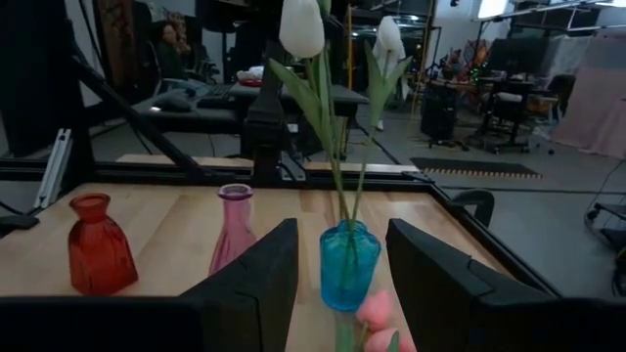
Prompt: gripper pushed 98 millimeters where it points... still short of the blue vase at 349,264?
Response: yes

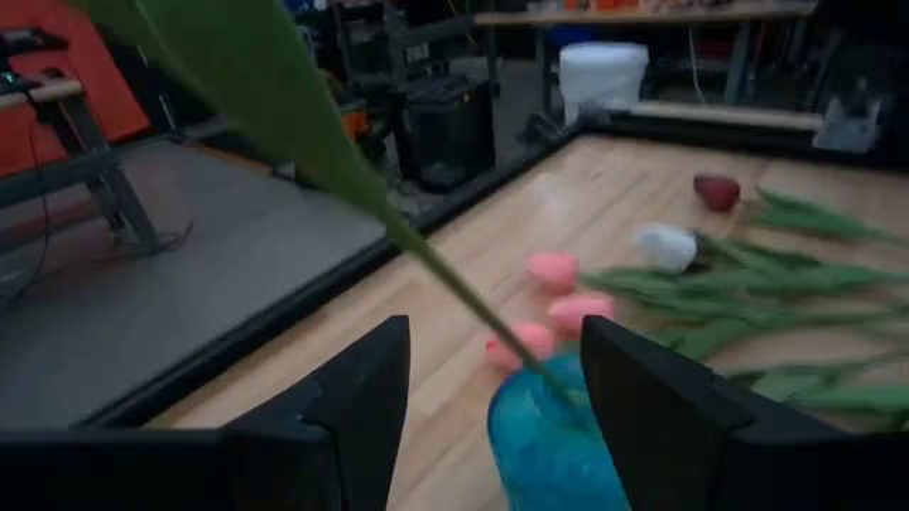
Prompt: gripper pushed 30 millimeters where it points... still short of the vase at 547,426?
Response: yes

